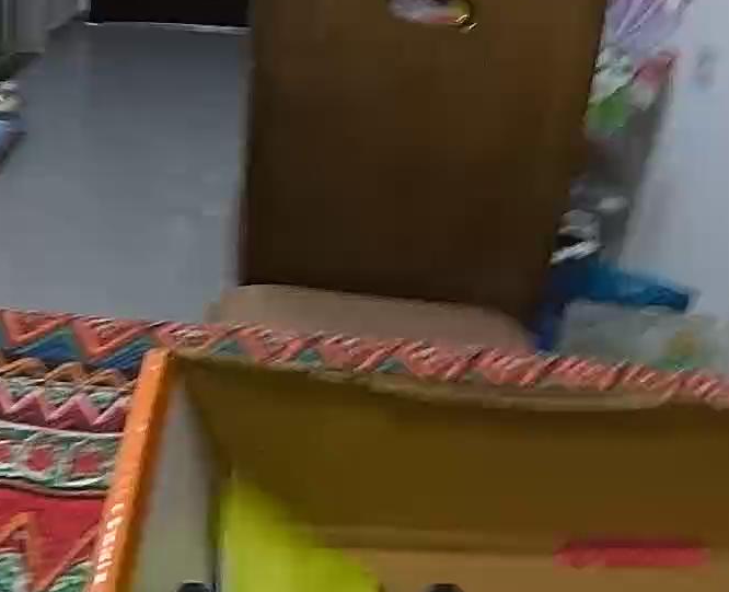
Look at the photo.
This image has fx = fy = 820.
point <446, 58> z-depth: 83cm.
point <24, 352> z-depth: 30cm.
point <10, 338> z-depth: 31cm.
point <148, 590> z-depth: 15cm.
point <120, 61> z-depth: 333cm.
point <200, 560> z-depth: 19cm.
